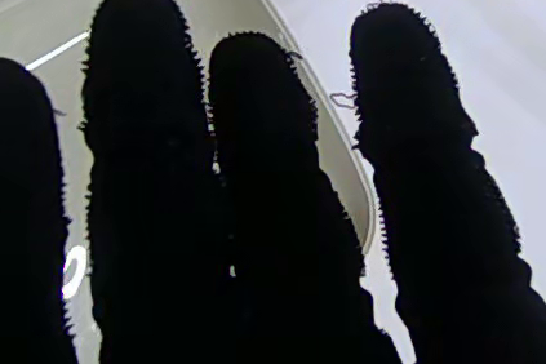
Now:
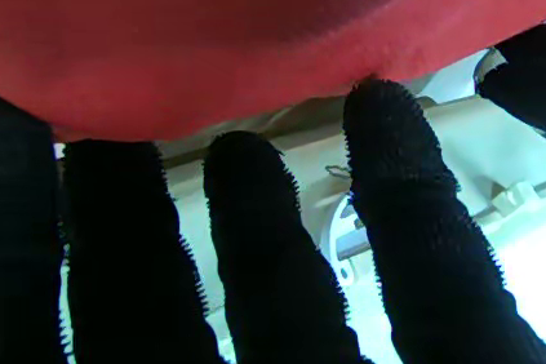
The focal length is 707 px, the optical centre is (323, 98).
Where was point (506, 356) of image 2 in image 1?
on the gripper
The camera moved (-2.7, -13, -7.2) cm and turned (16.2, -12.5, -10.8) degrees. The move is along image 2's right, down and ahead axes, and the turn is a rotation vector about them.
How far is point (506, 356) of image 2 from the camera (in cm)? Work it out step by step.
Same point in image 1: it moves with the camera, so can't triangulate
Depth ~ 9.8 cm
